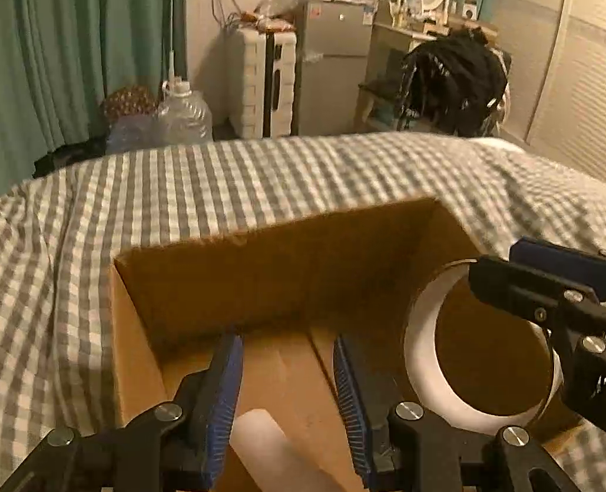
Could you check which is nearer to the camera, the spot at (166, 129) or the spot at (549, 230)?
Options: the spot at (166, 129) | the spot at (549, 230)
Answer: the spot at (549, 230)
Need depth of the spot at (416, 218) from the camera.
Options: 252mm | 53mm | 24mm | 115mm
Answer: 252mm
Determine the distance from the spot at (221, 365) to the spot at (416, 218).
Options: 95mm | 194mm
Answer: 194mm
Need depth of the spot at (435, 165) from the camera.
Options: 216mm | 423mm
Answer: 423mm
The spot at (390, 231) is how far from the camera?
Options: 376mm | 253mm | 559mm | 170mm
Answer: 253mm
How far is the spot at (221, 365) from where the picture was taken?
Options: 179mm | 323mm | 99mm
Answer: 99mm
At what distance from the camera does the spot at (164, 79) appear?
Options: 1910mm | 3984mm
Answer: 1910mm
